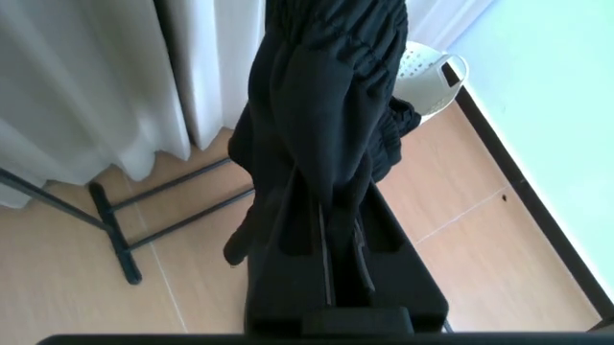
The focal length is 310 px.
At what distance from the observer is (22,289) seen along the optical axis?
1.01 m

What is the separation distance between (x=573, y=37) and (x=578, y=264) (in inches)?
40.07

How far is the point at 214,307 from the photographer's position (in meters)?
1.11

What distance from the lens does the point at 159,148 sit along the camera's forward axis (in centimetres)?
122.9

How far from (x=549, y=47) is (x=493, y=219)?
0.79 meters

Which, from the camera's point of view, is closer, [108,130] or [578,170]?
[108,130]

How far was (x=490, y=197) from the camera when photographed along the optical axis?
5.100 ft

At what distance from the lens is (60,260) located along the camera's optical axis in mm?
1064

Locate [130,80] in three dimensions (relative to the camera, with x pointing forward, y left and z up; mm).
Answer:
(812, 453, 241)

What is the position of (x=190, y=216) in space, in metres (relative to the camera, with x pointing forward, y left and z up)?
(1.205, 0.439, -0.167)

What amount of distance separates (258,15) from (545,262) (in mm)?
1674

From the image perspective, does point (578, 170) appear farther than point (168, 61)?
Yes

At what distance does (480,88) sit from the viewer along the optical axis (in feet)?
5.25

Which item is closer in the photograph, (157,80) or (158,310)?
(157,80)

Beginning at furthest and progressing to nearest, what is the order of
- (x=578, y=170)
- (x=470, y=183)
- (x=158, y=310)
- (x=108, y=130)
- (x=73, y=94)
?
(x=470, y=183) → (x=578, y=170) → (x=158, y=310) → (x=108, y=130) → (x=73, y=94)

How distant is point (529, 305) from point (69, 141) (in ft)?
6.20

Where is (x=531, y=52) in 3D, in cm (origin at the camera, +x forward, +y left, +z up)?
(132.2, -97.6, 51.8)

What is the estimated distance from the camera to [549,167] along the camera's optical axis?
4.679 ft

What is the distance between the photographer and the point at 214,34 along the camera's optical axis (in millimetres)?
815

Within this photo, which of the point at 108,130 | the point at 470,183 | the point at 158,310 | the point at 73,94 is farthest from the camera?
the point at 470,183

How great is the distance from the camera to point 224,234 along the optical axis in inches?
47.52

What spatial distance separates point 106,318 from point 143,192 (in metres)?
0.45

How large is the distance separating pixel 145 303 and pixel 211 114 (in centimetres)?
69.8
